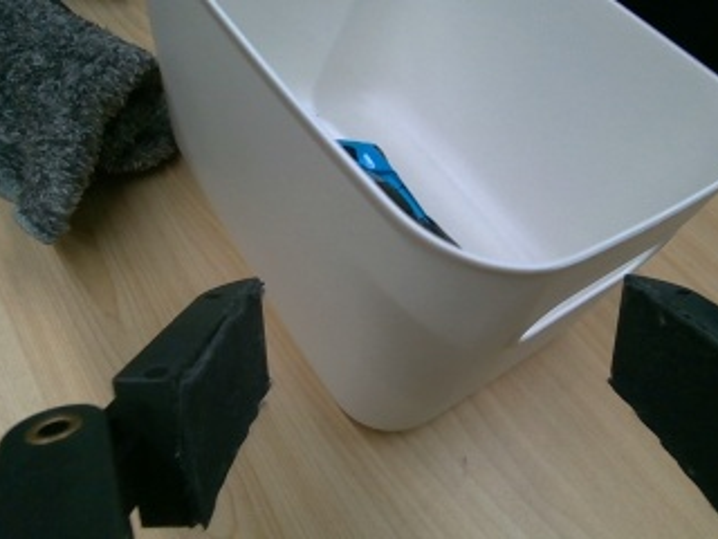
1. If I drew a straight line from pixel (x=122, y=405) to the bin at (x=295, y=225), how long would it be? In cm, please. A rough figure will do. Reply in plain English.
The vector from pixel (x=122, y=405) to the bin at (x=295, y=225) has a length of 13 cm.
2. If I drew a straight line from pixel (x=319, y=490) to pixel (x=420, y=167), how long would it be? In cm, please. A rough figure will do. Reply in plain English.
The vector from pixel (x=319, y=490) to pixel (x=420, y=167) has a length of 23 cm.
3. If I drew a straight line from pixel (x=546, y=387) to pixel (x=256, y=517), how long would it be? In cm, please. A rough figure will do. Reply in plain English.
The vector from pixel (x=546, y=387) to pixel (x=256, y=517) has a length of 16 cm.
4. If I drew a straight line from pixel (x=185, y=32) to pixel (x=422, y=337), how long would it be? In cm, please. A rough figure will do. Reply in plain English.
The vector from pixel (x=185, y=32) to pixel (x=422, y=337) has a length of 16 cm.
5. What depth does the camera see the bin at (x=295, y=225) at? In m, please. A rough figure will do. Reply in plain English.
The distance between the lens and the bin at (x=295, y=225) is 0.19 m.
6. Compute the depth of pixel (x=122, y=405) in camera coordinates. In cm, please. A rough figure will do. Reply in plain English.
The depth of pixel (x=122, y=405) is 6 cm.
